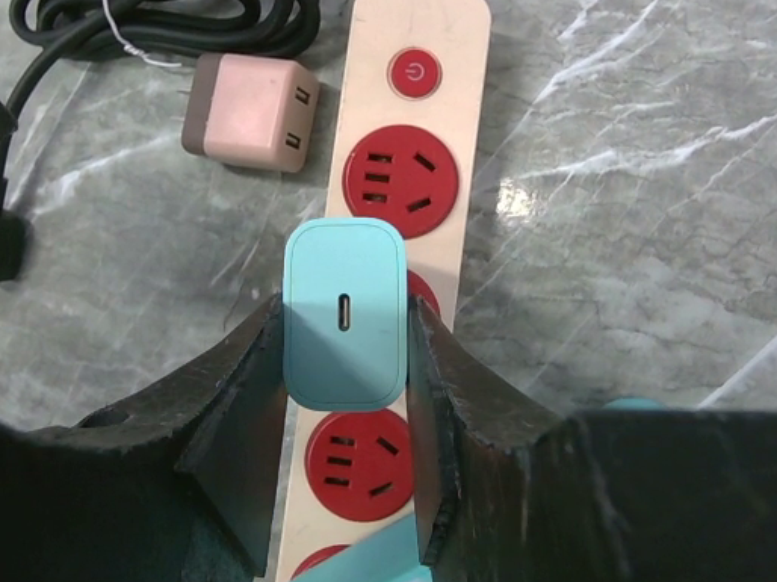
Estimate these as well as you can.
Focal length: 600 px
For a two-finger grasp, how wide is the teal charger plug at (345, 271)? -> About 2.7 cm.
How far does the teal charger plug at (345, 271) extend at its longest? -> That's around 4.2 cm.
How far away from the viewer does the teal charger plug at (345, 271) sit? -> The teal charger plug at (345, 271) sits about 13.2 cm away.
